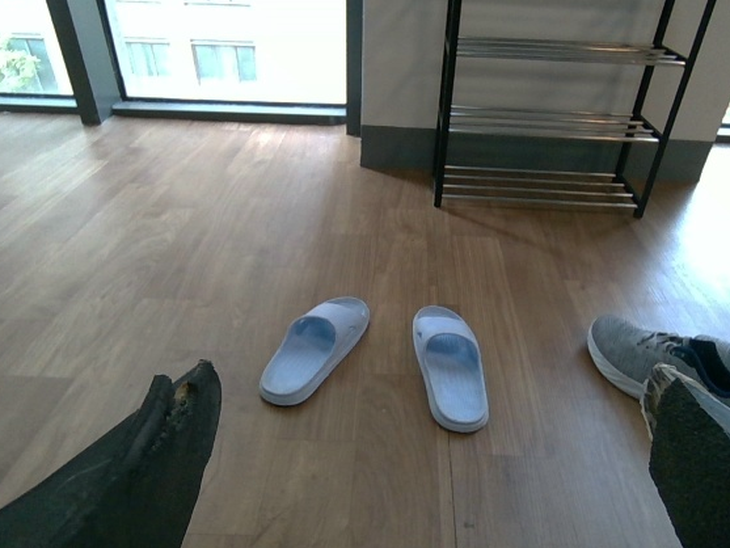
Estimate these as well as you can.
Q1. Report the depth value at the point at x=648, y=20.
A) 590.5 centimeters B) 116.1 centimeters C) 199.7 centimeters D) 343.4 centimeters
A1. B

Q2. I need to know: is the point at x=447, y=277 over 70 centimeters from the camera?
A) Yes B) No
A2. A

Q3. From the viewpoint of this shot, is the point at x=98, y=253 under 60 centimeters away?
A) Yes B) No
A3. B

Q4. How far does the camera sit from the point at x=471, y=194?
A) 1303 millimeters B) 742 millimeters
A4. A

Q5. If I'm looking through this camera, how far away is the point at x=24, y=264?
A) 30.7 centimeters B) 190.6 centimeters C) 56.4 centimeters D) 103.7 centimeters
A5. D

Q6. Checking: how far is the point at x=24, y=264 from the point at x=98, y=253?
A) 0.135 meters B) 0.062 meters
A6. A

